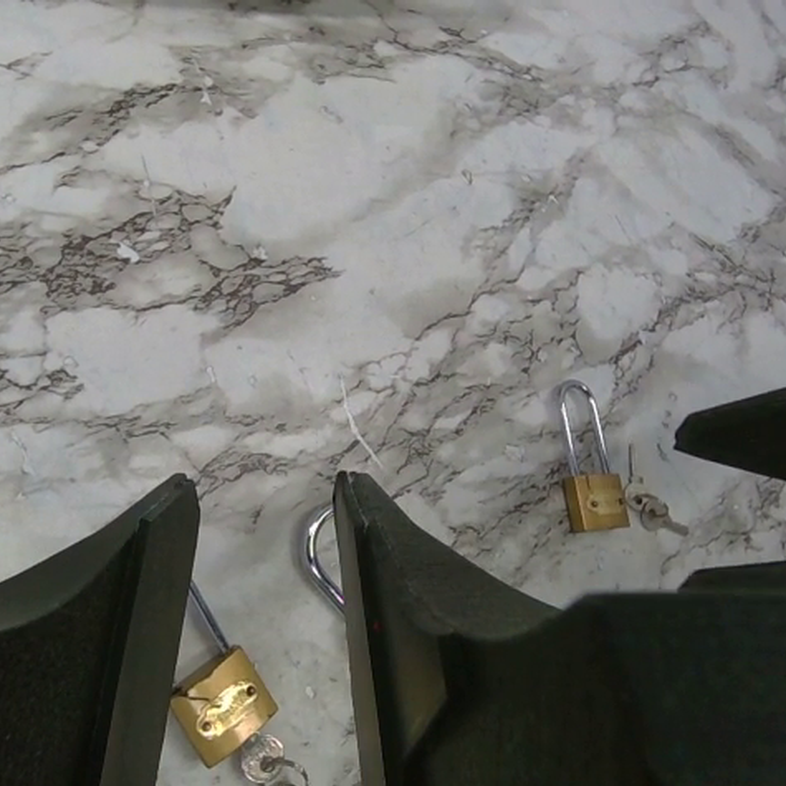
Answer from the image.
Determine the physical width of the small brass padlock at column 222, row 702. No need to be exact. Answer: 3 cm
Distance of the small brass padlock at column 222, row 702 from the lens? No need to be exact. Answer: 21 cm
